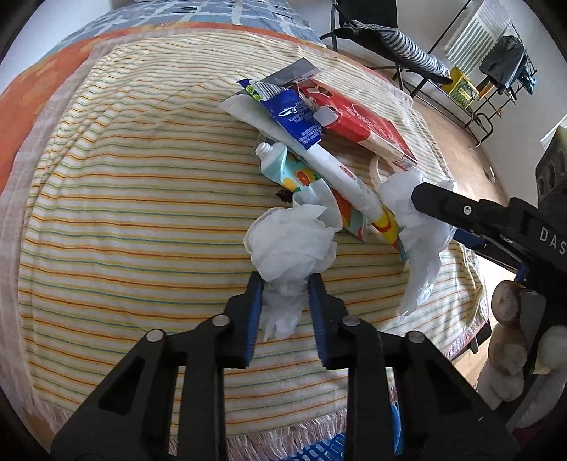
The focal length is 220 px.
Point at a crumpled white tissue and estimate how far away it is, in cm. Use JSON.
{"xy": [290, 244], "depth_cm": 10.9}
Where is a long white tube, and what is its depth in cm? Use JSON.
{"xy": [336, 174], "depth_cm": 13.7}
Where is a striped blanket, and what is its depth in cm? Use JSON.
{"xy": [124, 220], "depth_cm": 11.3}
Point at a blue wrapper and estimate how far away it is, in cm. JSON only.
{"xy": [294, 117], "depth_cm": 13.6}
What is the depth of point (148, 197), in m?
0.124
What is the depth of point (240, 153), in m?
0.161
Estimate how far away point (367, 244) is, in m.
0.167
